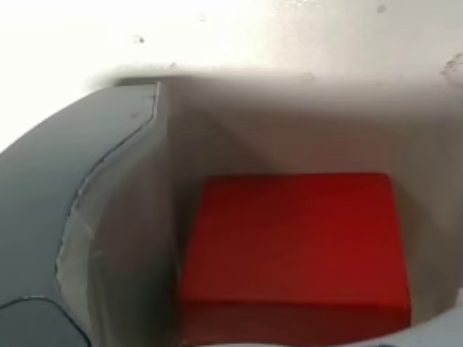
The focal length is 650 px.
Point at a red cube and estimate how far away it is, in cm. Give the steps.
Position in the image: (293, 258)
Endpoints: (186, 260), (404, 260)
Span in the image = 404 − 186 = 218 px
True span ≈ 3.9 cm
Distance = focal length × true span / span in the image = 650 × 3.9 / 218 = 11.6 cm
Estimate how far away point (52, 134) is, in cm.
10.4
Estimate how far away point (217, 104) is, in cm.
13.5
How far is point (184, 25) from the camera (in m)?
0.128
